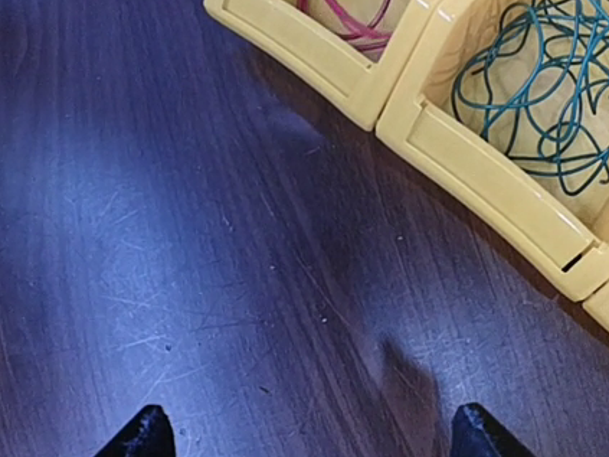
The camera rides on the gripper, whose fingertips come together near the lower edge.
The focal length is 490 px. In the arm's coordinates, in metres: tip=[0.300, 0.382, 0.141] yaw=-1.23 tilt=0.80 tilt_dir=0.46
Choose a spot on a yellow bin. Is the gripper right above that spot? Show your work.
Yellow bin: at (579, 238)
Spot straight below the gripper: (346, 395)
Error right in the image ≈ 0.098 m
Error up in the image ≈ 0.055 m
Image right, in the arm's axes = (cos(yaw), sin(yaw)) = (cos(-1.23), sin(-1.23)) = (0.334, -0.942)
Image up, in the arm's axes = (-sin(yaw), cos(yaw)) = (0.942, 0.334)
Move = error right × image right + error up × image up = 0.098 × (0.334, -0.942) + 0.055 × (0.942, 0.334) = (0.085, -0.074) m
Target = tip + move = (0.300, 0.382) + (0.085, -0.074) = (0.385, 0.308) m
Distance to move = √(0.085² + (-0.074)²) = 0.113 m
Lined up (within 0.02 m)? 0.113 ≥ 0.02, so no
